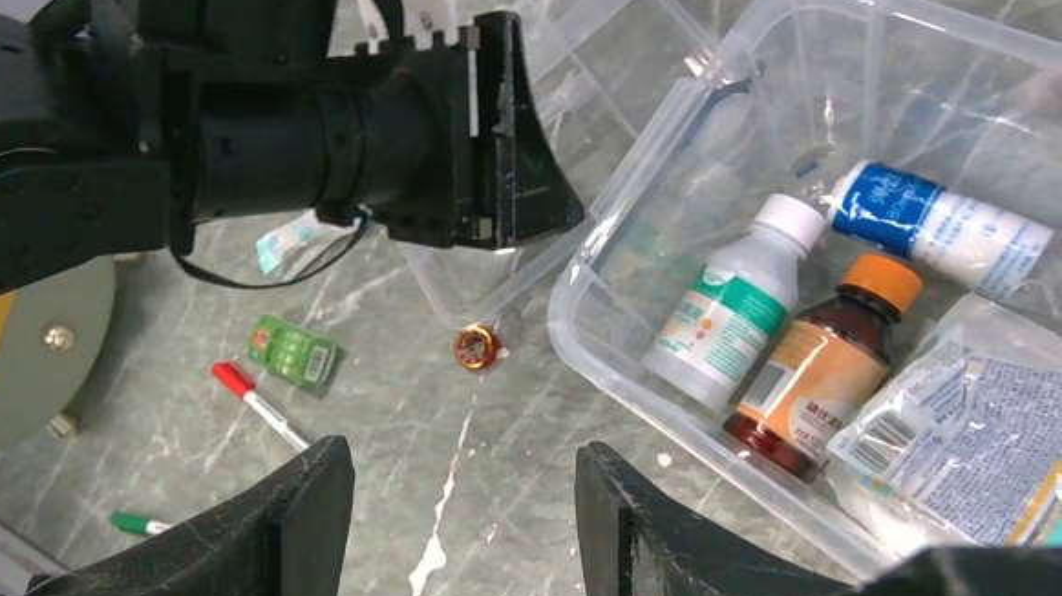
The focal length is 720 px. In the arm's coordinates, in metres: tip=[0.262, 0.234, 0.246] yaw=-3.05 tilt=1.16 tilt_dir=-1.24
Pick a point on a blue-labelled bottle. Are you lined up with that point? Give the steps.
Blue-labelled bottle: at (991, 249)
Going straight down, the gripper lands at: (714, 495)
Error right in the picture ≈ 0.122 m
Error up in the picture ≈ 0.093 m
Picture right, in the arm's axes = (cos(yaw), sin(yaw)) = (cos(-3.05), sin(-3.05)) = (-0.996, -0.091)
Picture up, in the arm's axes = (-sin(yaw), cos(yaw)) = (0.091, -0.996)
Move = error right × picture right + error up × picture up = 0.122 × (-0.996, -0.091) + 0.093 × (0.091, -0.996) = (-0.113, -0.104) m
New position = tip + move = (0.262, 0.234) + (-0.113, -0.104) = (0.149, 0.130) m
Length of the move = √((-0.113)² + (-0.104)²) = 0.154 m
Lined up (within 0.02 m)? 0.154 ≥ 0.02, so no
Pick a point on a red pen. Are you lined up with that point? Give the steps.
Red pen: at (231, 377)
Going straight down, the gripper lands at: (714, 495)
Error right in the picture ≈ -0.322 m
Error up in the picture ≈ 0.086 m
Picture right, in the arm's axes = (cos(yaw), sin(yaw)) = (cos(-3.05), sin(-3.05)) = (-0.996, -0.091)
Picture up, in the arm's axes = (-sin(yaw), cos(yaw)) = (0.091, -0.996)
Move = error right × picture right + error up × picture up = -0.322 × (-0.996, -0.091) + 0.086 × (0.091, -0.996) = (0.329, -0.056) m
New position = tip + move = (0.262, 0.234) + (0.329, -0.056) = (0.591, 0.178) m
Length of the move = √(0.329² + (-0.056)²) = 0.334 m
Lined up (within 0.02 m)? 0.334 ≥ 0.02, so no
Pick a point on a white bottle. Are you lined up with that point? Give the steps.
White bottle: at (730, 313)
Going straight down, the gripper lands at: (714, 495)
Error right in the picture ≈ 0.021 m
Error up in the picture ≈ 0.077 m
Picture right, in the arm's axes = (cos(yaw), sin(yaw)) = (cos(-3.05), sin(-3.05)) = (-0.996, -0.091)
Picture up, in the arm's axes = (-sin(yaw), cos(yaw)) = (0.091, -0.996)
Move = error right × picture right + error up × picture up = 0.021 × (-0.996, -0.091) + 0.077 × (0.091, -0.996) = (-0.014, -0.079) m
New position = tip + move = (0.262, 0.234) + (-0.014, -0.079) = (0.248, 0.155) m
Length of the move = √((-0.014)² + (-0.079)²) = 0.080 m
Lined up (within 0.02 m)? 0.080 ≥ 0.02, so no
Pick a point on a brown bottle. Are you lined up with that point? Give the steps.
Brown bottle: at (828, 364)
Going straight down, the gripper lands at: (714, 495)
Error right in the picture ≈ 0.059 m
Error up in the picture ≈ 0.051 m
Picture right, in the arm's axes = (cos(yaw), sin(yaw)) = (cos(-3.05), sin(-3.05)) = (-0.996, -0.091)
Picture up, in the arm's axes = (-sin(yaw), cos(yaw)) = (0.091, -0.996)
Move = error right × picture right + error up × picture up = 0.059 × (-0.996, -0.091) + 0.051 × (0.091, -0.996) = (-0.054, -0.056) m
New position = tip + move = (0.262, 0.234) + (-0.054, -0.056) = (0.208, 0.178) m
Length of the move = √((-0.054)² + (-0.056)²) = 0.078 m
Lined up (within 0.02 m)? 0.078 ≥ 0.02, so no
